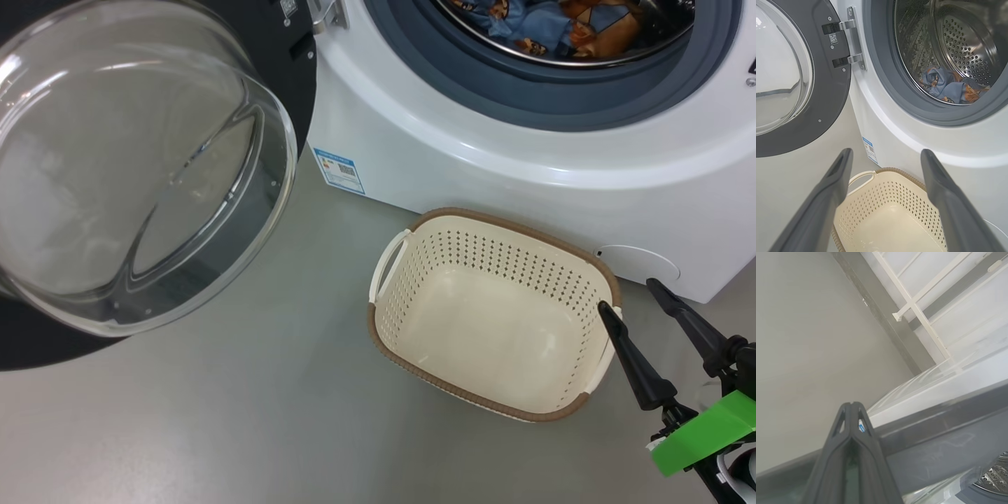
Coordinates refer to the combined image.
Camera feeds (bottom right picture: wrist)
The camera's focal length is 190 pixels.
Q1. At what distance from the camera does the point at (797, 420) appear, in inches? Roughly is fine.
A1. 26 inches.

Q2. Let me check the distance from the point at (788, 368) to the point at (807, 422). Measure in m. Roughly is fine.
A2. 0.24 metres.

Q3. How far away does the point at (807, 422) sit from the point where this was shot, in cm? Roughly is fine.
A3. 70 centimetres.

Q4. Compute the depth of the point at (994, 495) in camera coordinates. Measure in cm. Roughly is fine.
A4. 55 centimetres.

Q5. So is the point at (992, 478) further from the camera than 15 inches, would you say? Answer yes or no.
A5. Yes.

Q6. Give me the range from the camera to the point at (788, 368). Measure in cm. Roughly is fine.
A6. 74 centimetres.

